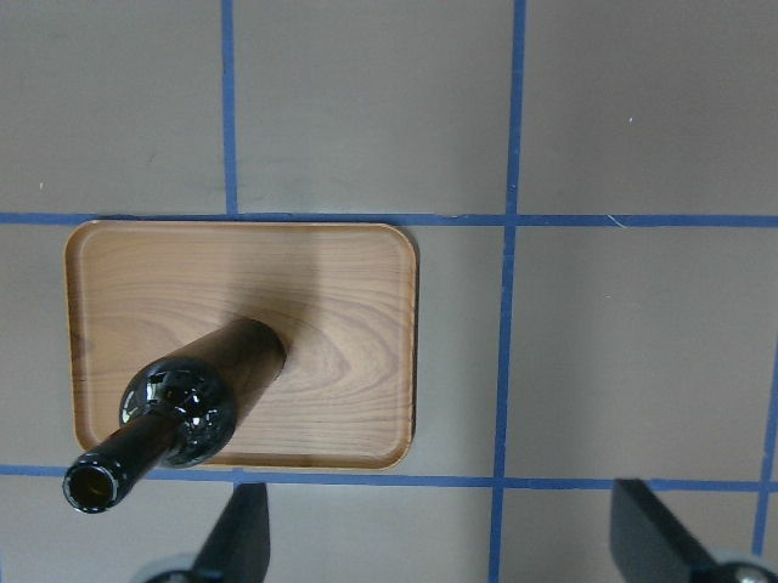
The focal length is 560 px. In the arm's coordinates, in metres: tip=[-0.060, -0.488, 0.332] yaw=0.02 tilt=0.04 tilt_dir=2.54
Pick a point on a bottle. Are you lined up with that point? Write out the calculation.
Bottle: at (196, 407)
Going straight down, the gripper lands at: (421, 322)
Gap right in the image ≈ -0.138 m
Gap up in the image ≈ -0.023 m
Image right, in the arm's axes = (cos(yaw), sin(yaw)) = (cos(0.02), sin(0.02)) = (1.000, 0.020)
Image up, in the arm's axes = (-sin(yaw), cos(yaw)) = (-0.020, 1.000)
Move = gap right * image right + gap up * image up = -0.138 * (1.000, 0.020) + (-0.023) * (-0.020, 1.000) = (-0.138, -0.026) m
Goal = tip + move = (-0.060, -0.488) + (-0.138, -0.026) = (-0.198, -0.514) m
Length of the move = sqrt((-0.138)^2 + (-0.026)^2) = 0.140 m
Lined up (within 0.02 m)? 0.140 >= 0.02, so no
